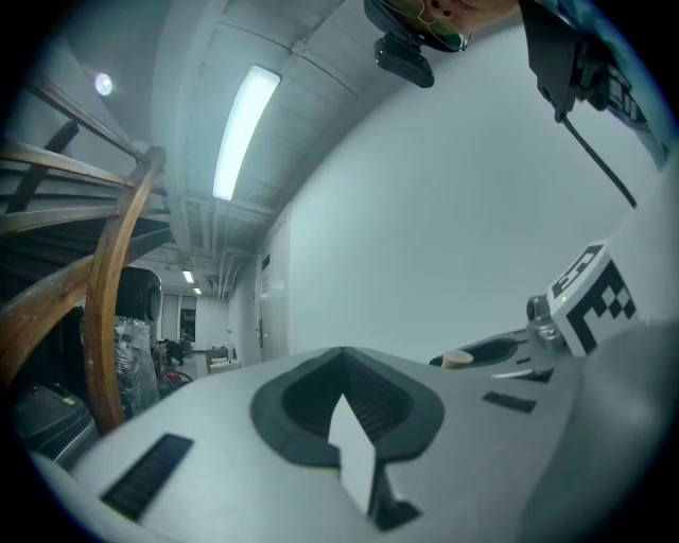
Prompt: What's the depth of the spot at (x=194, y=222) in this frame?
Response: 174.1 centimeters

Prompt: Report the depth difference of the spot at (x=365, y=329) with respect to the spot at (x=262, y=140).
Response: -50.0 centimeters

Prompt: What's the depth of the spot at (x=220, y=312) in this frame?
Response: 326.0 centimeters

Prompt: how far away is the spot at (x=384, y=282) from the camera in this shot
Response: 51.9 centimeters

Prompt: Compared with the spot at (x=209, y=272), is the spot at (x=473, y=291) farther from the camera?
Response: No

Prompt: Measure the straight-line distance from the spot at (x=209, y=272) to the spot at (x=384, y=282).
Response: 374.5 centimeters

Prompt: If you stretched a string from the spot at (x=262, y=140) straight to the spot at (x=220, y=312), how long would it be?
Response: 379.5 centimeters

